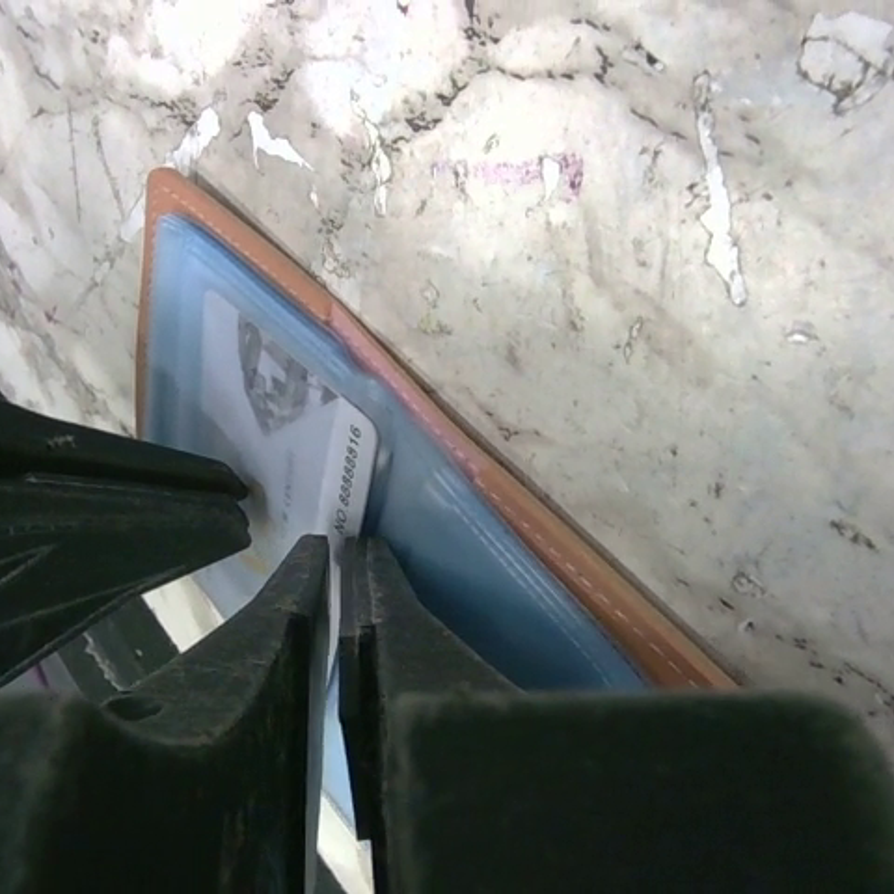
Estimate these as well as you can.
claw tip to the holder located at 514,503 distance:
42mm
